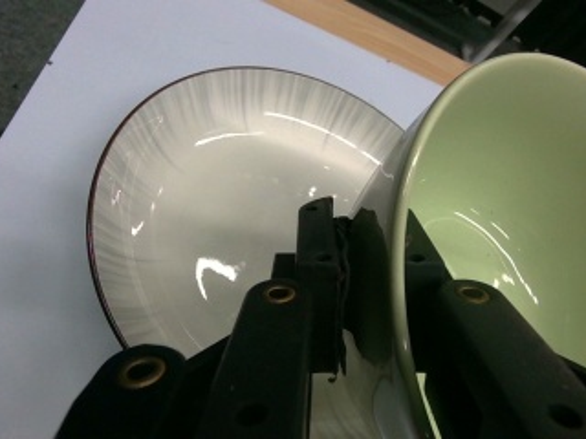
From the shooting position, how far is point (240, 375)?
55 mm

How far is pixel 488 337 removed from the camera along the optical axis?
59 mm

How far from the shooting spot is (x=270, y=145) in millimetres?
214

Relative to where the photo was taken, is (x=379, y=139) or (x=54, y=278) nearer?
(x=54, y=278)

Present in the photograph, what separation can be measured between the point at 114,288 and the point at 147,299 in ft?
0.056

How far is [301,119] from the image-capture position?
22.3 centimetres

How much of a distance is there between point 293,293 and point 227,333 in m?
0.097

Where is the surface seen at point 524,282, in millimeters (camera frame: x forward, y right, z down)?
(174, 105, 29)

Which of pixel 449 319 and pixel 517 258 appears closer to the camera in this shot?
pixel 449 319

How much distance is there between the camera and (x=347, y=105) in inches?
8.83

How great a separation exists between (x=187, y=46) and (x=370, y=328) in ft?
0.705

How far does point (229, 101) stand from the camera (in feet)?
0.659

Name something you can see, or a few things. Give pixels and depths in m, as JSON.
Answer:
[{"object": "green bowl", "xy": [559, 211], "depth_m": 0.165}, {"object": "white plate", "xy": [202, 211], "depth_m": 0.182}]

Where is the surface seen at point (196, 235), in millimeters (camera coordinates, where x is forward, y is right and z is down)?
(175, -42, 7)

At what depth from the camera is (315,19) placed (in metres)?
0.336

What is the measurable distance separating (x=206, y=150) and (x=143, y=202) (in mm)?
44

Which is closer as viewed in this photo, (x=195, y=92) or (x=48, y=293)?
(x=48, y=293)

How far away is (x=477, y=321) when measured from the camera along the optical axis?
0.063 metres
